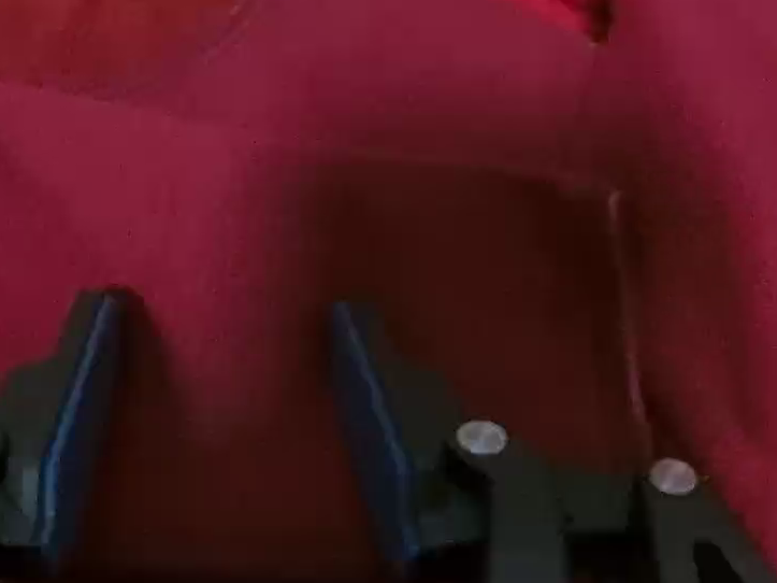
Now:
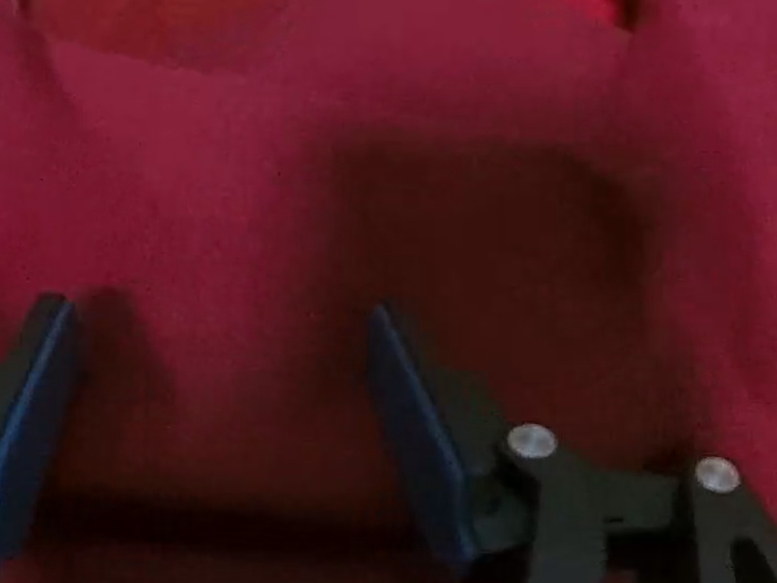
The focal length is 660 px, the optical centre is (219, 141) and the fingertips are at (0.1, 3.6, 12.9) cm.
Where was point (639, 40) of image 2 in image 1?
[612, 49]
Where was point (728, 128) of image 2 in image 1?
[717, 136]
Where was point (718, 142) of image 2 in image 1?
[707, 152]
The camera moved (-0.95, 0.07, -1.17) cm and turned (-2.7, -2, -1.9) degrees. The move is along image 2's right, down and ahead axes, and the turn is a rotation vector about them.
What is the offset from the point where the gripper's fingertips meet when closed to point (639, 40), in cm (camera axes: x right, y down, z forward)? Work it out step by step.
Same point in image 1: (612, 49)
Lens distortion: too large to triangulate
Depth by eye ≈ 14.9 cm
Right of the camera ≈ 11.3 cm
Down from the camera ≈ -2.7 cm
Offset = (right, down, depth) − fingertips = (11.3, -2.7, 14.9) − (0.1, 3.6, 12.9) = (11.2, -6.3, 2.0) cm
Between the fingers? no
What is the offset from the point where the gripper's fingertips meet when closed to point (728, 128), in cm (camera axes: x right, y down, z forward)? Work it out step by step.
Same point in image 1: (717, 136)
Lens distortion: too large to triangulate
Depth by eye ≈ 11.1 cm
Right of the camera ≈ 11.0 cm
Down from the camera ≈ -0.3 cm
Offset = (right, down, depth) − fingertips = (11.0, -0.3, 11.1) − (0.1, 3.6, 12.9) = (10.9, -3.9, -1.8) cm
Between the fingers? no
